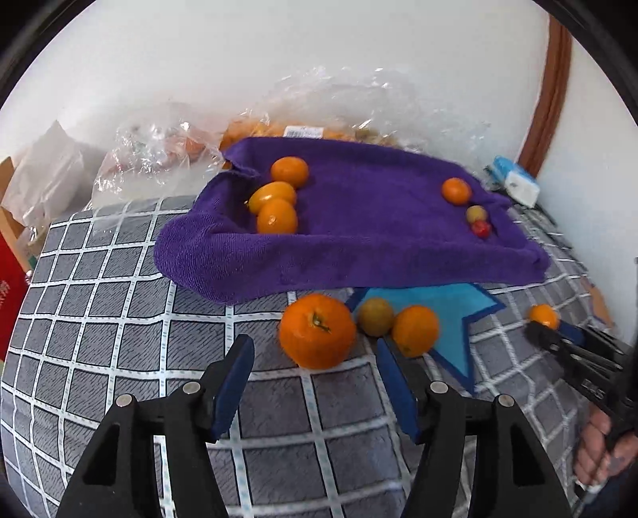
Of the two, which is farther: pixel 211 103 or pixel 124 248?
pixel 211 103

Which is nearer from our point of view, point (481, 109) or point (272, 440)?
point (272, 440)

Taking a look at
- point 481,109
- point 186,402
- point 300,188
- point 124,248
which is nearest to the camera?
point 186,402

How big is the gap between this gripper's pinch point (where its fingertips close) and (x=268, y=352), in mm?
30

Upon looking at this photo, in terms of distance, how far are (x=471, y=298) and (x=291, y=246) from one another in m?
0.160

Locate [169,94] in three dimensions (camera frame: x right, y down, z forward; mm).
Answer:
(-269, -337, 297)

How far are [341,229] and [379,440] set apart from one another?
0.166 meters

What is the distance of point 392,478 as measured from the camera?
0.091 meters

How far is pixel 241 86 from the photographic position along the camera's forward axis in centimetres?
32.3

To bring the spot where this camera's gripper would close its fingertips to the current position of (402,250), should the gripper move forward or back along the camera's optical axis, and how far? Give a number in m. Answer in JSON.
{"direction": "forward", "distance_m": 0.030}

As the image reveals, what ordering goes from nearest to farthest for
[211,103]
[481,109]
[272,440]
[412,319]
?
[272,440], [412,319], [211,103], [481,109]

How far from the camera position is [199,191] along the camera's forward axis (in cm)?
22.8

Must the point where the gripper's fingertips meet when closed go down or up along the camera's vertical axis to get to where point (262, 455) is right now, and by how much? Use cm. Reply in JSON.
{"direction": "down", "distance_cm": 5.5}

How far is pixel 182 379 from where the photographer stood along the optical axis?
11.6cm

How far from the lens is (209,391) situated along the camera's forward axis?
0.230ft

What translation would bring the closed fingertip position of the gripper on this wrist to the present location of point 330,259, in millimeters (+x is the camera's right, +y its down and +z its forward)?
(11, -45, 27)

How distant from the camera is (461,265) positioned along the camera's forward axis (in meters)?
0.176

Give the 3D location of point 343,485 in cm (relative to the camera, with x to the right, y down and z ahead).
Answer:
(1.4, 10.5, 8.9)

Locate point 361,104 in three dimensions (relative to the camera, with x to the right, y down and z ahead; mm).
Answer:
(81, -295, 341)

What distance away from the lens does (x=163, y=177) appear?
0.222 meters

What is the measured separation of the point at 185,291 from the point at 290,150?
22.0 centimetres

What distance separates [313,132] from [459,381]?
1.149 ft

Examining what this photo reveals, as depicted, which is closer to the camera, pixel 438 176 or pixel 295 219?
pixel 295 219

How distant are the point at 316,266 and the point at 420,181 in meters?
0.244

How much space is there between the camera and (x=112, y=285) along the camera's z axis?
149mm

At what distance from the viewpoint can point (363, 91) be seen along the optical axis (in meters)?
0.329

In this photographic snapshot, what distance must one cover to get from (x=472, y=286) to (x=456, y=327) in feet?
0.181
